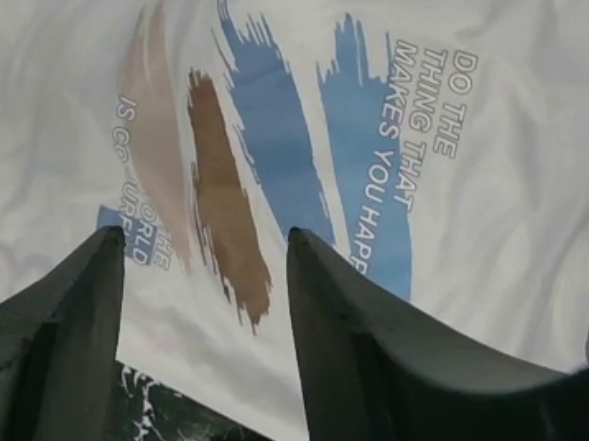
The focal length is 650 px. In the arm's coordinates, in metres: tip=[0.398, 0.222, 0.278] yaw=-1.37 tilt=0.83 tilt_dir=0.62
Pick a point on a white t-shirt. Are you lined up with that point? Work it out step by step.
White t-shirt: pixel (213, 18)
Going straight down, the gripper lands at: (385, 136)
Offset right in the image ≈ -0.112 m
Offset up in the image ≈ 0.074 m
Image right, in the arm's axes = (cos(yaw), sin(yaw)) = (cos(-1.37), sin(-1.37)) = (0.199, -0.980)
Image up, in the arm's axes = (-sin(yaw), cos(yaw)) = (0.980, 0.199)
Move = offset right · image right + offset up · image up = -0.112 · (0.199, -0.980) + 0.074 · (0.980, 0.199) = (0.050, 0.124) m
Goal = tip + move = (0.398, 0.222) + (0.050, 0.124) = (0.448, 0.346) m
Distance to move = √(0.050² + 0.124²) = 0.134 m
Lined up (within 0.02 m)? 0.134 ≥ 0.02, so no
